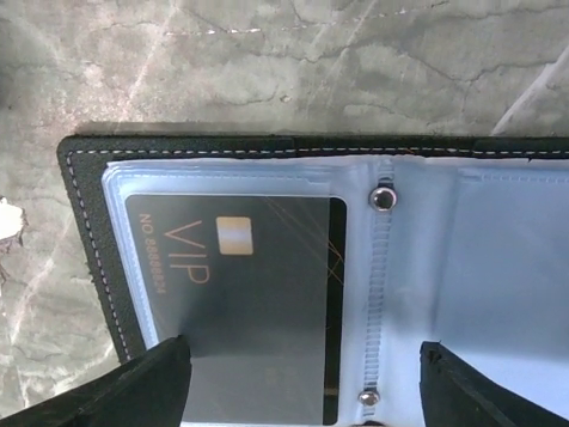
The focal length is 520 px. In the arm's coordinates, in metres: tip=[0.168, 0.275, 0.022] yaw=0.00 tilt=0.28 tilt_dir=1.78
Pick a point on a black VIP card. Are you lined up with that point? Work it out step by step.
Black VIP card: at (239, 254)
Going straight down, the gripper lands at: (303, 336)
Gap right in the picture ≈ -0.016 m
Gap up in the picture ≈ 0.029 m
Picture right, in the arm's axes = (cos(yaw), sin(yaw)) = (cos(0.00), sin(0.00)) = (1.000, 0.000)
Picture up, in the arm's axes = (-sin(yaw), cos(yaw)) = (0.000, 1.000)
Move = gap right × picture right + gap up × picture up = -0.016 × (1.000, 0.000) + 0.029 × (0.000, 1.000) = (-0.016, 0.029) m
Target = tip + move = (0.168, 0.275) + (-0.016, 0.029) = (0.152, 0.304) m
Length of the move = √((-0.016)² + 0.029²) = 0.033 m
Lined up (within 0.02 m)? 0.033 ≥ 0.02, so no
